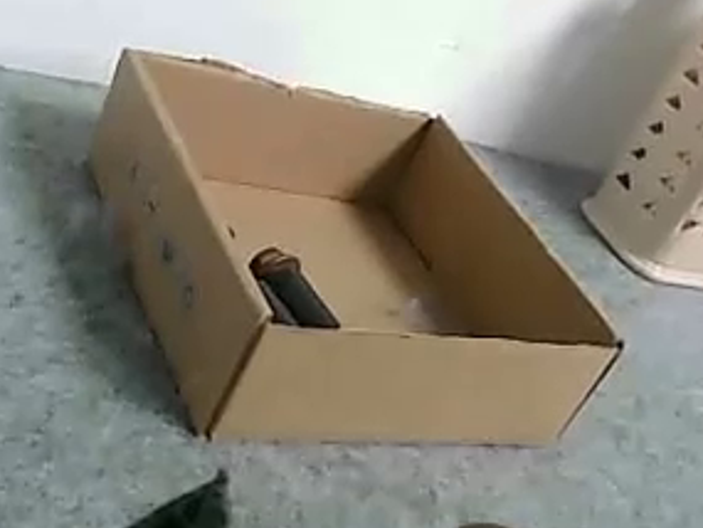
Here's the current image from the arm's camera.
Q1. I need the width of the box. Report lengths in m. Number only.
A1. 0.164

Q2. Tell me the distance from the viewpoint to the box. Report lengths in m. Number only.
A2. 0.316

